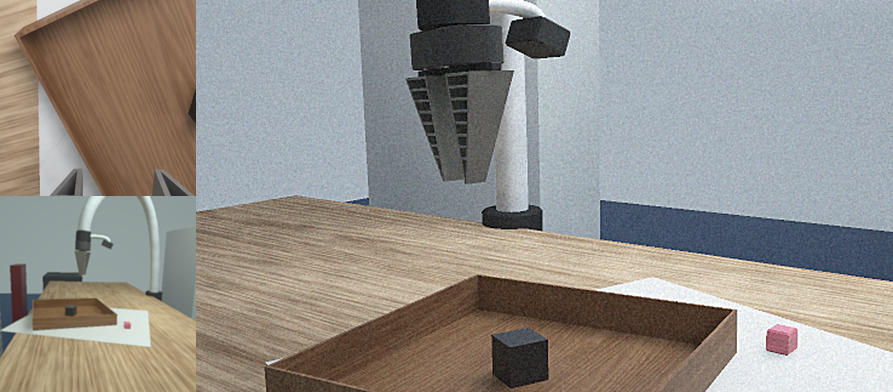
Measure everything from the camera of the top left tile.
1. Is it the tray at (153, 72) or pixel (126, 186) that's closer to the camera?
The tray at (153, 72) is nearer.
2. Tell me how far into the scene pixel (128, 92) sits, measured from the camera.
About 0.257 m.
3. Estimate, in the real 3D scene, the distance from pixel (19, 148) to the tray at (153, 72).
Looks like 0.145 m.
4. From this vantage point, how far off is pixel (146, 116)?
Around 0.267 m.
